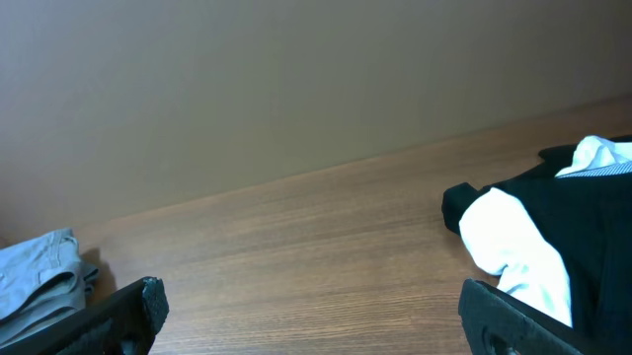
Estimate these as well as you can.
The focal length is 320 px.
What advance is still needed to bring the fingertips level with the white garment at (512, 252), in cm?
Roughly 15.9cm ahead of the tips.
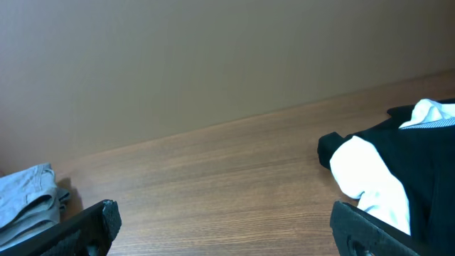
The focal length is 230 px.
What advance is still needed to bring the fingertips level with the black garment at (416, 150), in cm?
Roughly 20.0cm ahead of the tips.
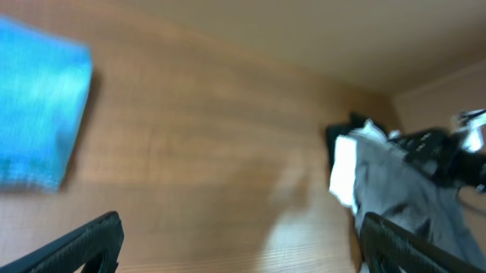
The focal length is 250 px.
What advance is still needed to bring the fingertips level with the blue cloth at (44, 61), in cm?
Roughly 29.6cm ahead of the tips.
